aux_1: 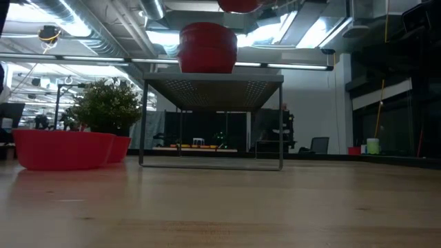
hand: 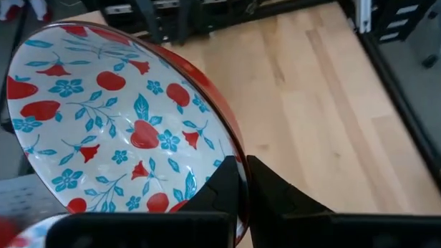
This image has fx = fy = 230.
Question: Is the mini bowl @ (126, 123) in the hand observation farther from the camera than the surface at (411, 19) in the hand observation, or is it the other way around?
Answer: surface at (411, 19) in the hand observation

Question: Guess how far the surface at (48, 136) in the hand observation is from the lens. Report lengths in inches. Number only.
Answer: 5.8

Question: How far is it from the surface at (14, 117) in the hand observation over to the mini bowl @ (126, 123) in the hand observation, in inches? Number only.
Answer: 2.5

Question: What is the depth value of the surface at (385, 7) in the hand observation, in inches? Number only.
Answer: 22.7

